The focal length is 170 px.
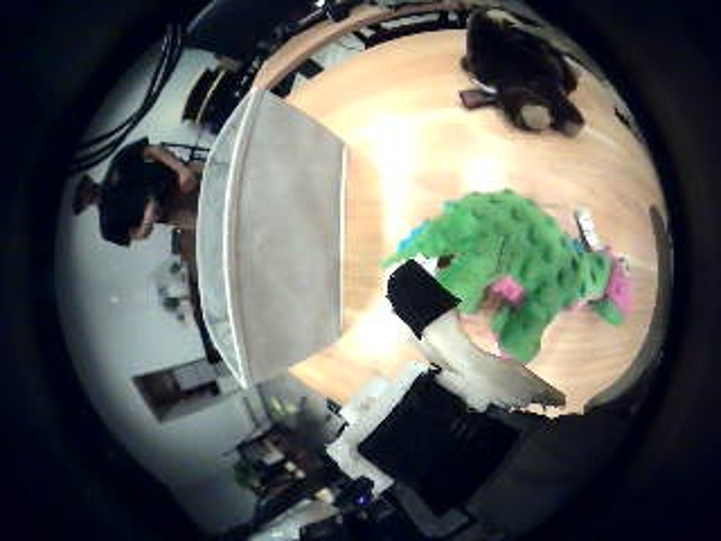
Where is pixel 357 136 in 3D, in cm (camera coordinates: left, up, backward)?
(0.1, 20.3, -22.5)

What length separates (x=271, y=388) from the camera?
229.2 cm

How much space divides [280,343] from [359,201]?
0.208 metres

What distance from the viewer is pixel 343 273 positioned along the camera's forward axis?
0.255 m

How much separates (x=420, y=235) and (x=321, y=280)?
5.19 inches

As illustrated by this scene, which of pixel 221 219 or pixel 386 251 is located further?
pixel 221 219

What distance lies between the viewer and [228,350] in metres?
0.206

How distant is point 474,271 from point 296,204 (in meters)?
0.181

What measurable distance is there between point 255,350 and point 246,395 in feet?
12.216

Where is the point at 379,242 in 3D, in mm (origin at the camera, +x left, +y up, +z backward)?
(-28, 32, -220)

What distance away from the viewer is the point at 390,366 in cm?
22.1

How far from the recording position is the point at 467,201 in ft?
0.400

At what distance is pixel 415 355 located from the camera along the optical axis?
0.201 meters

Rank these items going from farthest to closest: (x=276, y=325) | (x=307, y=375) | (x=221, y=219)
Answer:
(x=307, y=375)
(x=221, y=219)
(x=276, y=325)

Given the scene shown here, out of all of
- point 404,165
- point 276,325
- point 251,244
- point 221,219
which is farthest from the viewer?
point 221,219

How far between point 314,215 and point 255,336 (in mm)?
150

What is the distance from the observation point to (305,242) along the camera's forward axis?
0.191 m

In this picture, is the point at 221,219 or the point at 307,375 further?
the point at 307,375

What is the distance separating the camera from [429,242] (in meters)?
0.149

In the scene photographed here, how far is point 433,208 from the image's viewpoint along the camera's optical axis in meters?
0.179

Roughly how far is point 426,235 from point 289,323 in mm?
171

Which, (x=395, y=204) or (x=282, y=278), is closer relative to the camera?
(x=282, y=278)

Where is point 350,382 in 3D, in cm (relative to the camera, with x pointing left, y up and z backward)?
(1.4, -20.5, -26.6)
